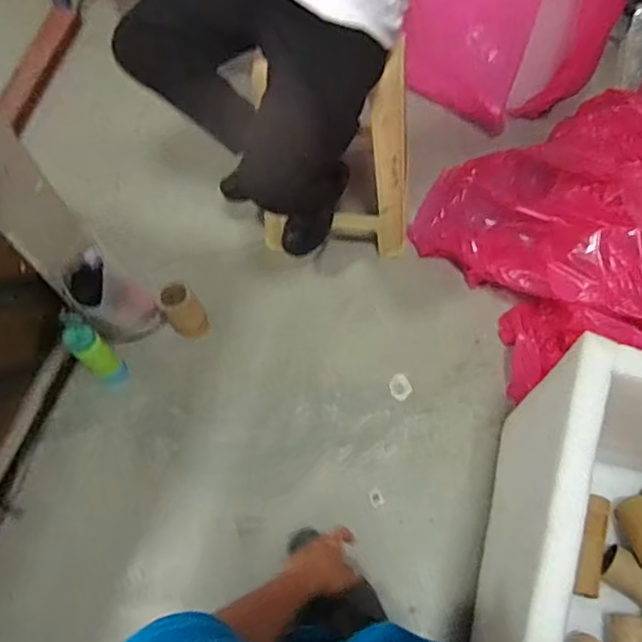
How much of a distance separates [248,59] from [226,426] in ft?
2.847

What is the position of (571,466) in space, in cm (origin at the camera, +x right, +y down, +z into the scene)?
(39.0, 22.7, 80.8)

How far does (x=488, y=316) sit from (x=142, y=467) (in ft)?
3.350

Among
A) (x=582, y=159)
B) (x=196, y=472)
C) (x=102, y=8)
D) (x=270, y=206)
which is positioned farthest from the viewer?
(x=102, y=8)

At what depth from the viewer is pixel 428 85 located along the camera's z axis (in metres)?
1.874

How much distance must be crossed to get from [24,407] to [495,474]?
114.0 centimetres

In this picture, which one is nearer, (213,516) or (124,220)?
(213,516)

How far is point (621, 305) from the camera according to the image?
1331 mm

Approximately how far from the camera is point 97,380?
1484mm

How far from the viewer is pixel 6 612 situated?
4.225 feet

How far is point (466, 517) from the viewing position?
127.2cm

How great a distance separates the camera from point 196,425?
1474 millimetres

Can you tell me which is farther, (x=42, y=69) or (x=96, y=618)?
(x=42, y=69)

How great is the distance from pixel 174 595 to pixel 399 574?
532 mm

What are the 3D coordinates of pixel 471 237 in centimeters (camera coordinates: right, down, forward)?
(42.7, -23.1, 154.5)

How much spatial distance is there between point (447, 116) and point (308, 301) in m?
0.781

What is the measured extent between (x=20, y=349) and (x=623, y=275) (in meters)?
1.437

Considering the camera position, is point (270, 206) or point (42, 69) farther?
point (42, 69)

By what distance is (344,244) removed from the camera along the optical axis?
1678mm

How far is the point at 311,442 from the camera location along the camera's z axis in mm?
1429

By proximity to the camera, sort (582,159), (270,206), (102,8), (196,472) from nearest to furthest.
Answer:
(270,206), (196,472), (582,159), (102,8)

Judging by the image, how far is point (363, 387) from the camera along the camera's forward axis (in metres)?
1.474

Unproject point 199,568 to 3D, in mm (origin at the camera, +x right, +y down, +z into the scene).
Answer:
(-291, 596, 1304)
